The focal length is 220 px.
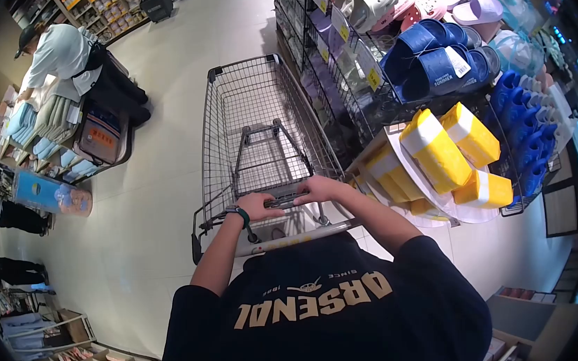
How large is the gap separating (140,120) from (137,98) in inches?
9.69

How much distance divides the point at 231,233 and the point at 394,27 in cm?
99.1

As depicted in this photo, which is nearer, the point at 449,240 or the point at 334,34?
the point at 334,34

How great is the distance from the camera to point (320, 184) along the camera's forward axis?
55.9 centimetres

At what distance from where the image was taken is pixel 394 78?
0.510m

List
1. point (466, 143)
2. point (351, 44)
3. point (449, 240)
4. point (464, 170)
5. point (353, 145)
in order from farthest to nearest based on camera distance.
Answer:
point (449, 240), point (353, 145), point (351, 44), point (466, 143), point (464, 170)

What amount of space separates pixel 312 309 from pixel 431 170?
1.491 feet

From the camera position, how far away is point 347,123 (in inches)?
43.24

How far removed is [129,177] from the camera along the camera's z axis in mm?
1501

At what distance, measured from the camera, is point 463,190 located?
44.5 cm

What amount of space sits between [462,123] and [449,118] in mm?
56

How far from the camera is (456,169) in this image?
0.417 meters

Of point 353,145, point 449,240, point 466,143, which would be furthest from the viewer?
point 449,240

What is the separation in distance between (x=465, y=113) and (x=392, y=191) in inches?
15.59

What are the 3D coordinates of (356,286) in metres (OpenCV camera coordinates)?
(0.089, 0.141, 0.250)

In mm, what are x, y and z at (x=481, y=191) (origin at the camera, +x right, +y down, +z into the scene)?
(505, 34, 391)

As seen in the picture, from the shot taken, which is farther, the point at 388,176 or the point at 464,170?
the point at 388,176

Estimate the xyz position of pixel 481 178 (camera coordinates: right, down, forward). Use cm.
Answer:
(51.2, 0.0, 39.6)

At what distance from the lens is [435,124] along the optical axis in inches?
17.27

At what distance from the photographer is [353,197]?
0.477m

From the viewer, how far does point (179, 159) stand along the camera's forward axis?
1.634 meters

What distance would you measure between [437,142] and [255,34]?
6.772 feet

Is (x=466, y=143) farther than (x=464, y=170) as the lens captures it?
Yes
